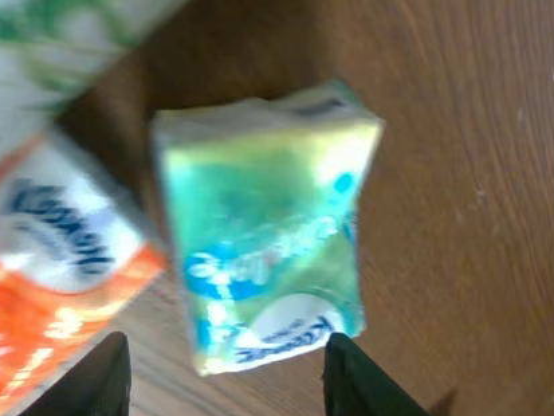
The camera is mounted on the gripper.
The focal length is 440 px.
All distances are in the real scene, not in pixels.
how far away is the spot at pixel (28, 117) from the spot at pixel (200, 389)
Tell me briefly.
roughly 13.0 cm

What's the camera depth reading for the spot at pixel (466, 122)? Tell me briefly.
I'd estimate 17.9 cm.

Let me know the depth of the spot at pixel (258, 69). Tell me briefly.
Close to 12.1 cm.

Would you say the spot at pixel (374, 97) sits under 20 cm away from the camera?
Yep

